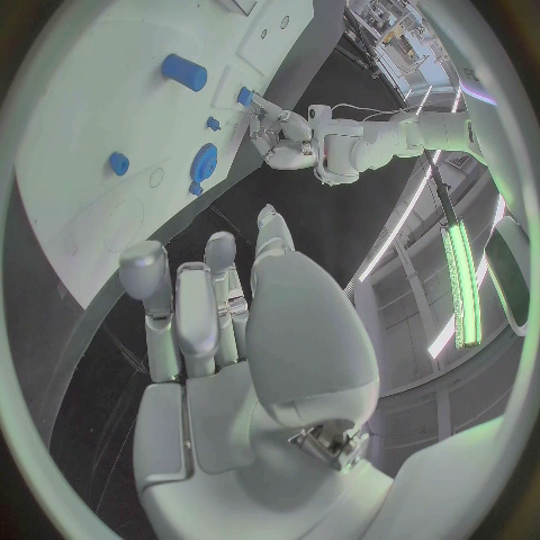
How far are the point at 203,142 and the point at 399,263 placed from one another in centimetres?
310.0

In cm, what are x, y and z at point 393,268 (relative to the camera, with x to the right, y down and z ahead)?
(236.3, -1.9, 222.2)

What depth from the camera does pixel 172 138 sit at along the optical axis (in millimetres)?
138

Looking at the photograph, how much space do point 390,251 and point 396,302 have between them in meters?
0.75

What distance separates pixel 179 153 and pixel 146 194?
6.2 cm

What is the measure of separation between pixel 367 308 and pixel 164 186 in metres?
2.58

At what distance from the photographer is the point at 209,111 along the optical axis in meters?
0.16

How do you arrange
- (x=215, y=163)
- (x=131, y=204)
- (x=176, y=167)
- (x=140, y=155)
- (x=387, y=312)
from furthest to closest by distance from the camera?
(x=387, y=312), (x=215, y=163), (x=176, y=167), (x=131, y=204), (x=140, y=155)

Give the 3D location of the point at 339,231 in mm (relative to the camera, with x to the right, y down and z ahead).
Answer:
(521, -216, 985)

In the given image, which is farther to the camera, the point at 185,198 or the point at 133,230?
the point at 185,198

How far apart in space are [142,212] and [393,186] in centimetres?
118.9

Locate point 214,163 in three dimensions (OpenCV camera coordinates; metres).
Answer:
(-0.091, -0.153, 0.241)

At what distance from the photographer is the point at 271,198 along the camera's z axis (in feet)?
3.02

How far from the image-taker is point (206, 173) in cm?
23.7

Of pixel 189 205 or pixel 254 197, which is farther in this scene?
pixel 254 197

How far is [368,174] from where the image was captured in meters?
0.73

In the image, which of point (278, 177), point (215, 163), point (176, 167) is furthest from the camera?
point (278, 177)

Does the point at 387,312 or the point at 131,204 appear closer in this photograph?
the point at 131,204

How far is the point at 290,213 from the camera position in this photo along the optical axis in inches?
37.86

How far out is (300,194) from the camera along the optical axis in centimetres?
88.7

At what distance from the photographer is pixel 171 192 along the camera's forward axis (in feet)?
0.67

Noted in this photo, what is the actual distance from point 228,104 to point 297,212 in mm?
825

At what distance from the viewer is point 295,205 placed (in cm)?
93.1
